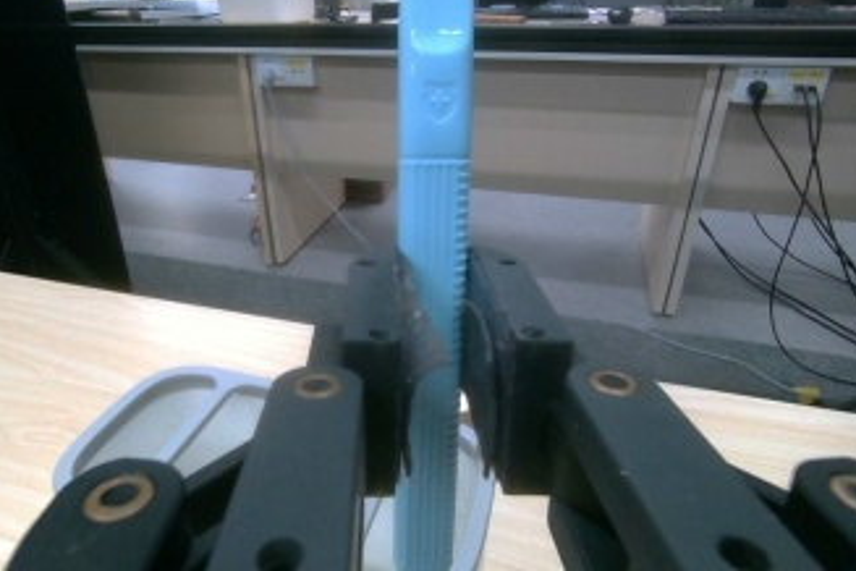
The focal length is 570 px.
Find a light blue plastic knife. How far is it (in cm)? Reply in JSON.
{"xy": [435, 6], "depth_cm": 8.6}
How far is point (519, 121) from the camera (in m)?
1.454
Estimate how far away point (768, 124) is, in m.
1.318
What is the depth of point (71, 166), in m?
1.234
